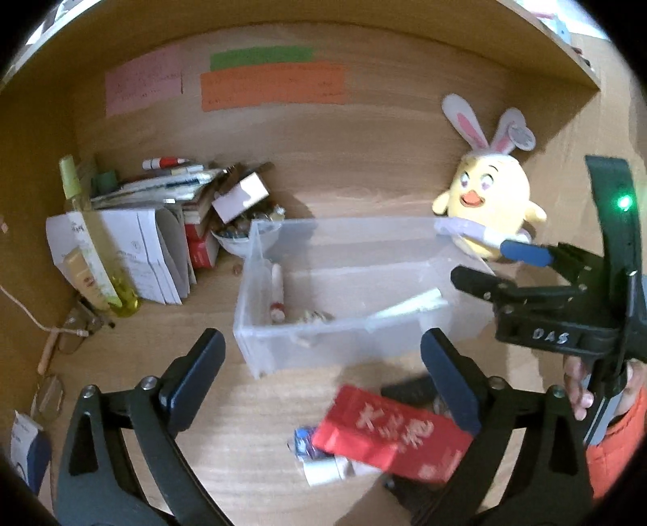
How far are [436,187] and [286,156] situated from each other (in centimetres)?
28.2

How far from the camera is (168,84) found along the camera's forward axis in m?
0.244

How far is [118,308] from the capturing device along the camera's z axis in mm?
246

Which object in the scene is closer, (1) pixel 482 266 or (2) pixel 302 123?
(1) pixel 482 266

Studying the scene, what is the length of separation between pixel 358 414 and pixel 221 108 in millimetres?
399

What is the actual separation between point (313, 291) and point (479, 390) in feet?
0.851

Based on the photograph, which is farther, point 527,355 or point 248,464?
point 527,355

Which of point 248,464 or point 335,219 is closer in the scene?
point 248,464

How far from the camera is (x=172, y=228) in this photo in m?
0.253

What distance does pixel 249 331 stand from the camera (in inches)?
6.68

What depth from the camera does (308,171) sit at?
37.6 cm

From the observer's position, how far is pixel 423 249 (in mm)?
353

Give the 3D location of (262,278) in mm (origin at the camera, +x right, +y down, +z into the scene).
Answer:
(-69, 19, 276)

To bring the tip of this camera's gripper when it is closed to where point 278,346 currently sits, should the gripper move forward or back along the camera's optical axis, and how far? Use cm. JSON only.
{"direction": "forward", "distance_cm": 5.6}

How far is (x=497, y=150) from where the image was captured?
30.7 cm

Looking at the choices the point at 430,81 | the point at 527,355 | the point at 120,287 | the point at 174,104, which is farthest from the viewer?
the point at 430,81

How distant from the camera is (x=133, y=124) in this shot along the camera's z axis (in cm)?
26.2

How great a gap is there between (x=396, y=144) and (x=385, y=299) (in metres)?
0.253

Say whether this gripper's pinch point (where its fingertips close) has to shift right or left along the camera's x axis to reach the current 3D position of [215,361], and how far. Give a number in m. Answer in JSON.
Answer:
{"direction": "left", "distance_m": 0.046}

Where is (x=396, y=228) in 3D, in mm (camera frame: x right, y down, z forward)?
(100, -44, 324)

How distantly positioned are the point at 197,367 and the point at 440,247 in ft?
1.115

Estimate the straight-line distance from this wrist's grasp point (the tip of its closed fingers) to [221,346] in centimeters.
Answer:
5.4

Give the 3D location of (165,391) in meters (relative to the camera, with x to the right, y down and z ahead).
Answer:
(-0.051, 0.042, 0.061)

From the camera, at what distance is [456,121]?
32.8 cm

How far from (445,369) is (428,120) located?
1.330 feet

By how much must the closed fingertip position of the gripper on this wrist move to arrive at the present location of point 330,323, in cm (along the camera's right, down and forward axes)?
(0.6, 1.1, 4.9)

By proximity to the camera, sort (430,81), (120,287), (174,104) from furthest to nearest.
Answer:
(430,81), (174,104), (120,287)
